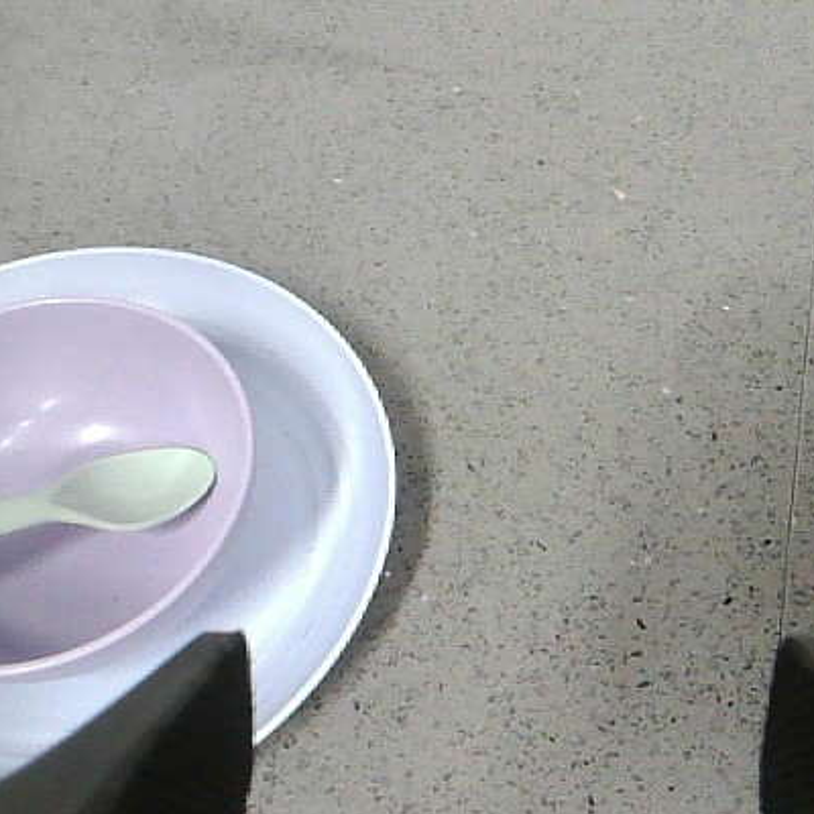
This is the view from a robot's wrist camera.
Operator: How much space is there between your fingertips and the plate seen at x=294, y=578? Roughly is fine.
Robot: 24 centimeters.
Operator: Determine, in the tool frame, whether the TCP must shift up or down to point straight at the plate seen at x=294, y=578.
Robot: Down.
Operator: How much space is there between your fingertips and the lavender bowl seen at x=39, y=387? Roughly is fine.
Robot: 30 centimeters.
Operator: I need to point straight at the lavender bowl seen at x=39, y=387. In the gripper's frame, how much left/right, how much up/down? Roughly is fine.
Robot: Left 17 centimeters, down 4 centimeters.
